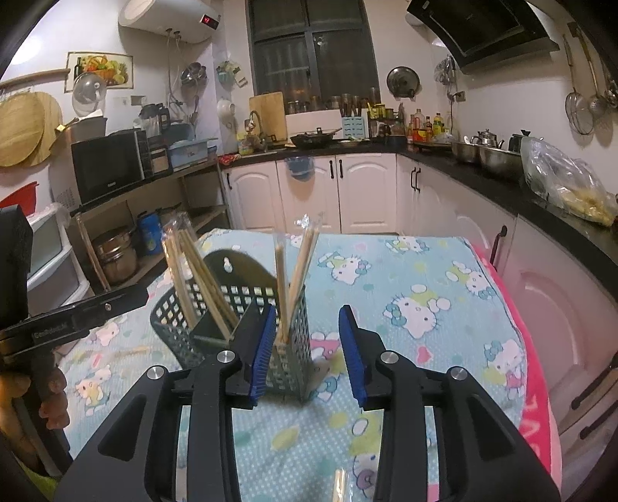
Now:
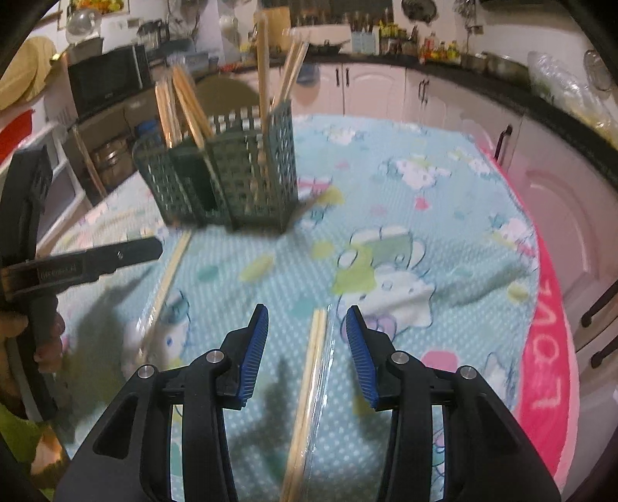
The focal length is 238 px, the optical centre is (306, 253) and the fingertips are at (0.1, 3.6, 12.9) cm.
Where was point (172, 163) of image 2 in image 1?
[192, 340]
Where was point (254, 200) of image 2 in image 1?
[273, 372]
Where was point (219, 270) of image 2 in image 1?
[251, 436]
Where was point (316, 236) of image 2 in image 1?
[332, 406]
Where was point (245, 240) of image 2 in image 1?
[269, 408]
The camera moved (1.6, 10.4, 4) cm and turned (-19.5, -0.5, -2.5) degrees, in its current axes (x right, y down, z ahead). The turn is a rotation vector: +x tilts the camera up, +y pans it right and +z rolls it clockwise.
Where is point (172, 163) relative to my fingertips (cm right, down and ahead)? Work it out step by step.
Same point in image 1: (192, 340)
Lens distortion: too large to triangulate
Depth ≈ 20.2 cm
Right of the camera ≈ -13.8 cm
Down from the camera ≈ -9.3 cm
Offset = (right, down, depth) − fingertips = (-13.8, -9.3, 20.2) − (0.1, 3.6, 12.9) = (-13.9, -12.9, 7.3) cm
Is that point where the fingertips would close? no
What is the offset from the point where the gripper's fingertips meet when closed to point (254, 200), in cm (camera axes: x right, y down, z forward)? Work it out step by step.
Same point in image 1: (273, 372)
Lens distortion: too large to triangulate
Depth ≈ 22.5 cm
Right of the camera ≈ -5.2 cm
Down from the camera ≈ -5.3 cm
Offset = (right, down, depth) − fingertips = (-5.2, -5.3, 22.5) − (0.1, 3.6, 12.9) = (-5.3, -8.9, 9.6) cm
Is that point where the fingertips would close? no
